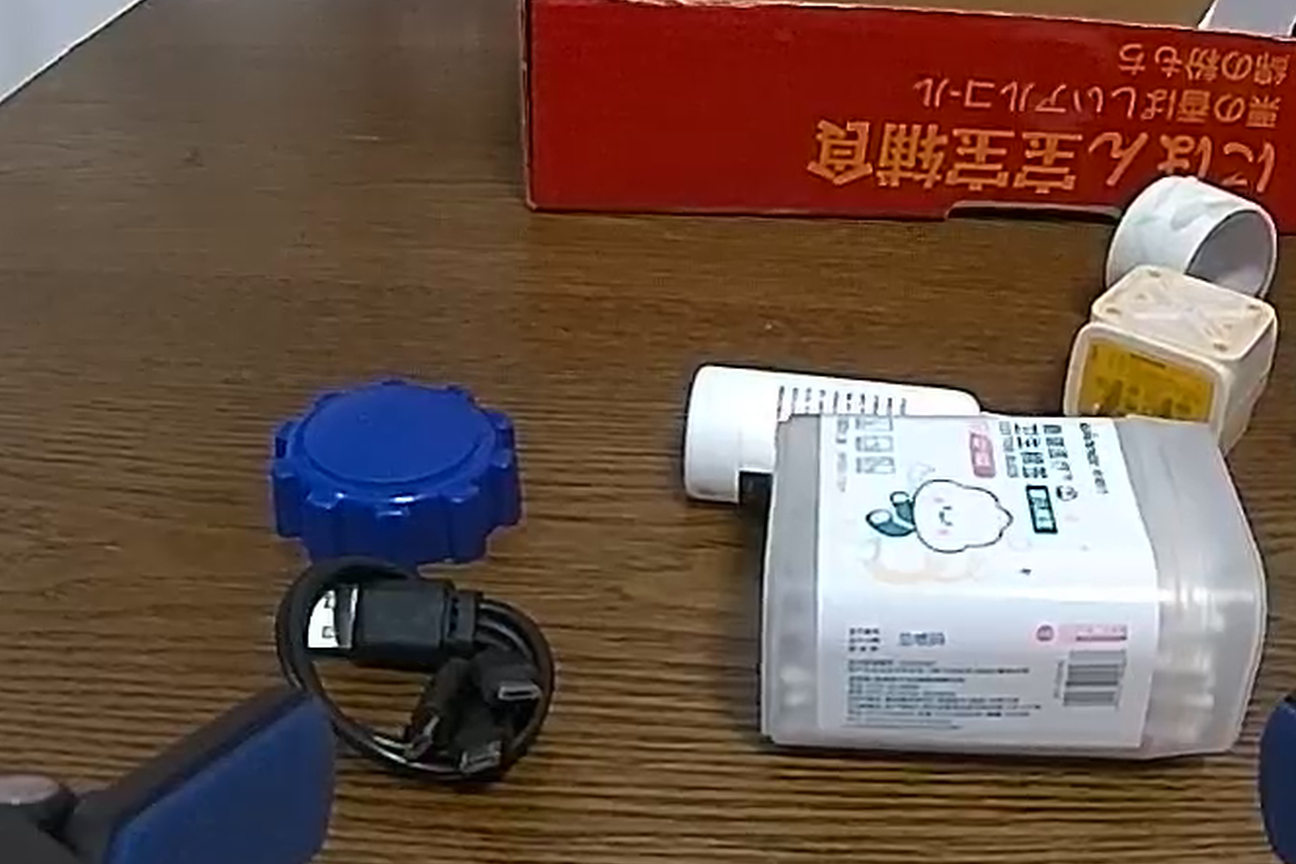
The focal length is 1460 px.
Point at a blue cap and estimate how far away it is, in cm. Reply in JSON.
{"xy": [391, 471], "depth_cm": 27.9}
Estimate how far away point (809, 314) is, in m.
0.39
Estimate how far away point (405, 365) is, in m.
0.35
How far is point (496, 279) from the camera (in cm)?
39.8
